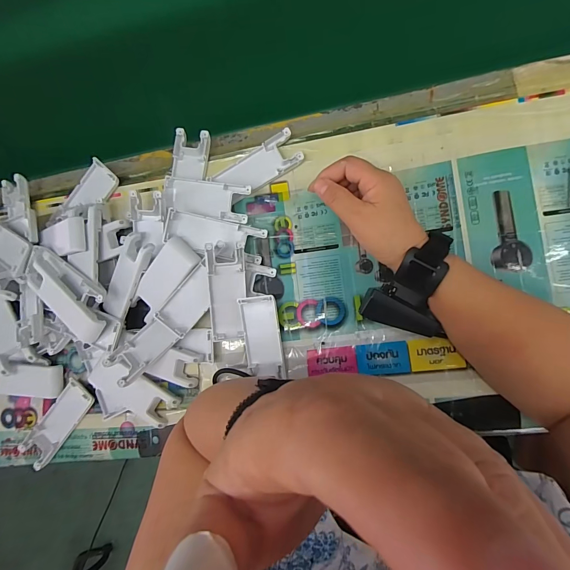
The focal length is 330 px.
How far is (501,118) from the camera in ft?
1.07

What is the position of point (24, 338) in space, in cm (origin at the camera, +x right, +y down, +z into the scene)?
(-29.7, 6.1, 37.9)

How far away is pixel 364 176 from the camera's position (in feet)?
0.97

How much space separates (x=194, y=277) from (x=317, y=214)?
151 millimetres

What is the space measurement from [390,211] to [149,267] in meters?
0.25

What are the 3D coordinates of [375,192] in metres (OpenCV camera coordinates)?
(0.079, -0.080, 0.288)

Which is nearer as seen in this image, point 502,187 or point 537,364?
point 537,364

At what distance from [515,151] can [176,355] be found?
0.41 meters

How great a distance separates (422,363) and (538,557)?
11.28 inches

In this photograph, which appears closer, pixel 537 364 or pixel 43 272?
pixel 537 364

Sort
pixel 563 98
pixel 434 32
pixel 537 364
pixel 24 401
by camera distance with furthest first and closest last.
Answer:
pixel 434 32 > pixel 24 401 > pixel 563 98 > pixel 537 364

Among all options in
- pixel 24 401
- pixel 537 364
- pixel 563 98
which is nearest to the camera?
pixel 537 364

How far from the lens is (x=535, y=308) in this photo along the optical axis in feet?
0.88

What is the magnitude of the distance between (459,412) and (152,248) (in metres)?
0.35

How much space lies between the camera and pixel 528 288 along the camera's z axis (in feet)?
1.04

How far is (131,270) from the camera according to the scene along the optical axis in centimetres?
36.2

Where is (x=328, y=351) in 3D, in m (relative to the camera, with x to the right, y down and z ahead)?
(0.046, 0.070, 0.353)

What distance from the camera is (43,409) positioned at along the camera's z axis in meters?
0.41

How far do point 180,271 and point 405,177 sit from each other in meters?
0.26

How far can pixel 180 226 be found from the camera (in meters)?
0.36

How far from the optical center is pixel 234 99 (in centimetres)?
71.4

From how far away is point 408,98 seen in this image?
356 millimetres
